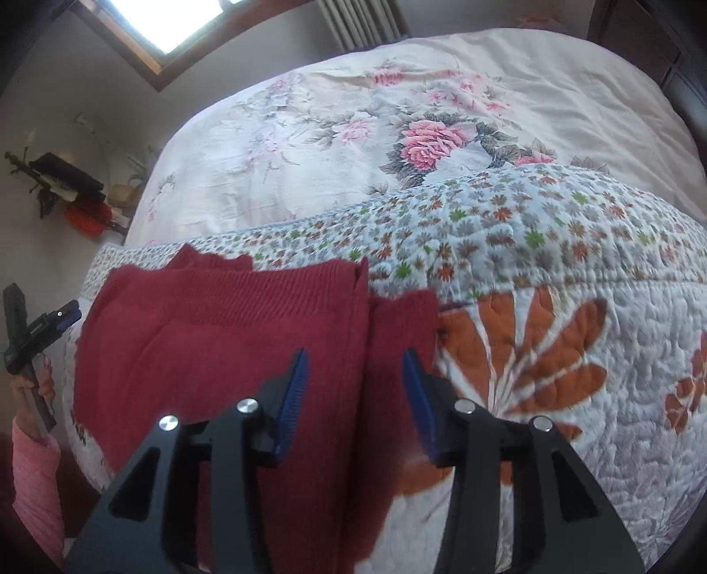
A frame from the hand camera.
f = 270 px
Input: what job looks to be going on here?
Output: folding clothes on a bed
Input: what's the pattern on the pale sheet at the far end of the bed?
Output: pink roses with grayish leaves
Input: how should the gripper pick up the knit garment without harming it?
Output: pinch a folded edge gently and lift slowly so the knit doesn't snag or stretch.
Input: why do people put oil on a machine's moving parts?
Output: oil cuts down friction, so the parts move smoothly and wear out more slowly.
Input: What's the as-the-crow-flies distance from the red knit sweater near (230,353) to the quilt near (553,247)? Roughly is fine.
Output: About 10 in
